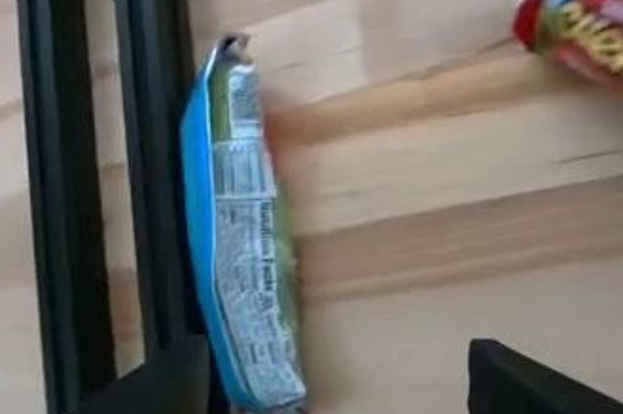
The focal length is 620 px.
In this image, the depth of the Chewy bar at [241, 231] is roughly 201 mm.
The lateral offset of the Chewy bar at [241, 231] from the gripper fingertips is 24 mm to the left.
